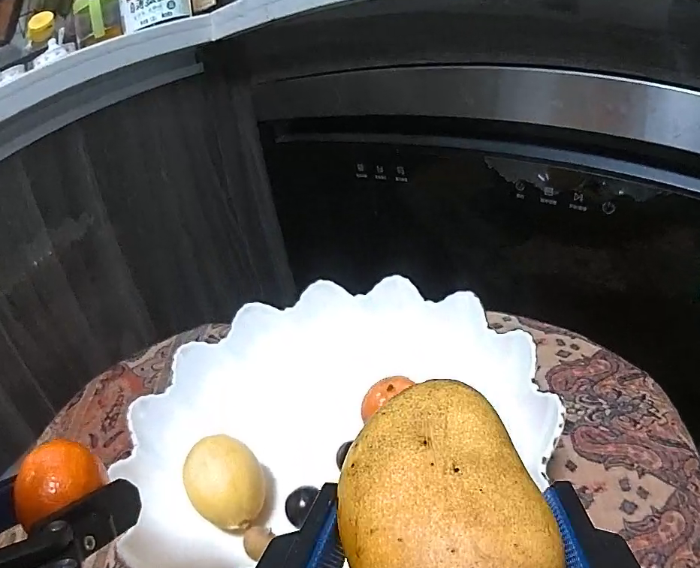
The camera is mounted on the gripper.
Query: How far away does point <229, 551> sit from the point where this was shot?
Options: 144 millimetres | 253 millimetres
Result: 253 millimetres
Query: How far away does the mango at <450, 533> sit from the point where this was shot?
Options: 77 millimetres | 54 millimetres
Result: 77 millimetres
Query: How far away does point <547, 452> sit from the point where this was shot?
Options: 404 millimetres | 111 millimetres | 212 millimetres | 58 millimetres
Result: 212 millimetres
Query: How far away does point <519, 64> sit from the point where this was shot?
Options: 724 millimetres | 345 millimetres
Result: 345 millimetres
